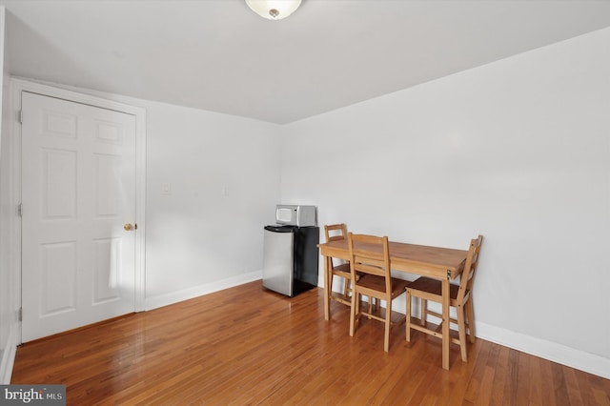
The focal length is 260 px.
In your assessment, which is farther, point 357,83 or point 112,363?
point 357,83

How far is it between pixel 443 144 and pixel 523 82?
689 mm

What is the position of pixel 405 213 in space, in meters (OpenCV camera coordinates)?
(1.03, 0.10, 2.65)

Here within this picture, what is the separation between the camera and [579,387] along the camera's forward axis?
1652mm

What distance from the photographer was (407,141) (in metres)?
2.64

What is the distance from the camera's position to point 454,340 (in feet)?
6.26

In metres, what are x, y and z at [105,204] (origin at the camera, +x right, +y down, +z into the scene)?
(-1.97, 0.01, 2.55)

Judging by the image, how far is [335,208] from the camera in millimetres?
3295

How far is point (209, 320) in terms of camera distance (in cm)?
255

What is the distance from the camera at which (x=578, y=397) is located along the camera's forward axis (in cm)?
157

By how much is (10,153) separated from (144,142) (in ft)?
3.20

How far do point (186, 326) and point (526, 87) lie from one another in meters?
3.53

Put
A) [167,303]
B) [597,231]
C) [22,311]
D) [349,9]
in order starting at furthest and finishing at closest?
1. [167,303]
2. [22,311]
3. [597,231]
4. [349,9]

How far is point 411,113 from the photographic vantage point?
2602 millimetres

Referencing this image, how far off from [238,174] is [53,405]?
2633 millimetres

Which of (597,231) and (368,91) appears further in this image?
(368,91)

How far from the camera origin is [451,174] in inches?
92.7

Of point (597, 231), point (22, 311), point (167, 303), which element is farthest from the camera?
point (167, 303)

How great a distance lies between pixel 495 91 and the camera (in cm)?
212

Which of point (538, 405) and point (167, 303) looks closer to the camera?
point (538, 405)

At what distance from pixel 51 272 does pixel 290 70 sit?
2.74 meters

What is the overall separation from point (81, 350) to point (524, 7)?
3.86 m

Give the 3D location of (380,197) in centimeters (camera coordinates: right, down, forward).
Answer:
(83, -6, 284)
